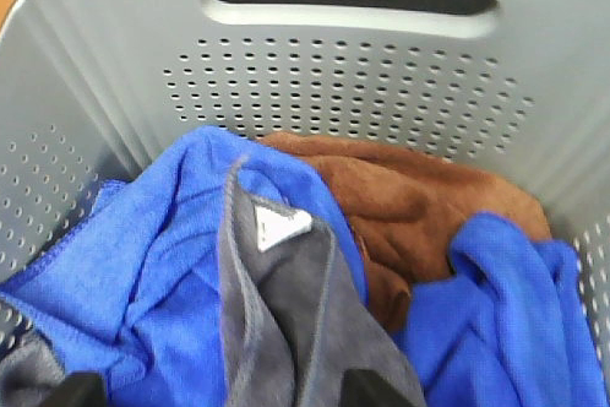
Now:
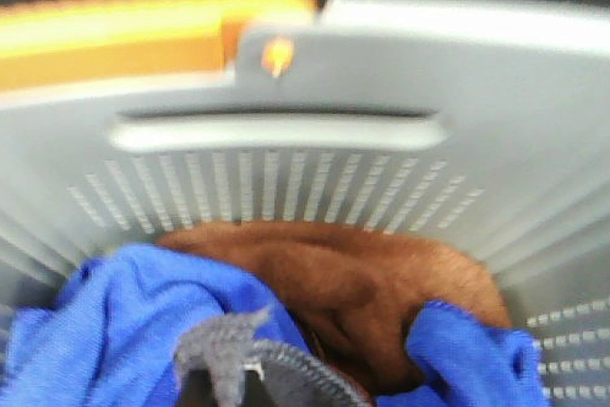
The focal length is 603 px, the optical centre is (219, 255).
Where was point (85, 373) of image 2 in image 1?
[152, 222]
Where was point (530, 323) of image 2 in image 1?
[574, 243]
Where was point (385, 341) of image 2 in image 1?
[430, 253]
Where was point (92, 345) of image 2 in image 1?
[163, 200]
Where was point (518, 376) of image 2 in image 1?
[556, 281]
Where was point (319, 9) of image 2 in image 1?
out of view
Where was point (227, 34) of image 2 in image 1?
out of view
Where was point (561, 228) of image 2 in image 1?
[609, 136]
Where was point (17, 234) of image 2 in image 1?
[113, 106]
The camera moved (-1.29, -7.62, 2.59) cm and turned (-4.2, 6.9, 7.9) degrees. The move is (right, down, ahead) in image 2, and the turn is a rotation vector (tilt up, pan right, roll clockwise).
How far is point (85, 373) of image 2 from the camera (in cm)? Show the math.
In image 1: (152, 222)
Lens distortion: small
With the camera's turn undone = (152, 222) rotated by (4.2, -6.9, -7.9) degrees = (70, 191)
Disparity in y = 191 - 373 = -182 px
Pixels from centre = 191 - 255 = -64 px
Depth = (focal length * move down - pixels from centre * move ahead) / disparity = (603 * (-7.62) - (-64) * 2.59) / (-182) = (-4594.86 - (-165.76)) / (-182) = -4429.1 / (-182) = 24.3 cm
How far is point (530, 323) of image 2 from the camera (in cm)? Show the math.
In image 1: (574, 243)
Lens distortion: small
With the camera's turn undone = (574, 243) rotated by (4.2, -6.9, -7.9) degrees = (477, 159)
Disparity in y = 159 - 323 = -164 px
Pixels from centre = 159 - 255 = -96 px
Depth = (focal length * move down - pixels from centre * move ahead) / disparity = (603 * (-7.62) - (-96) * 2.59) / (-164) = (-4594.86 - (-248.64)) / (-164) = -4346.22 / (-164) = 26.5 cm
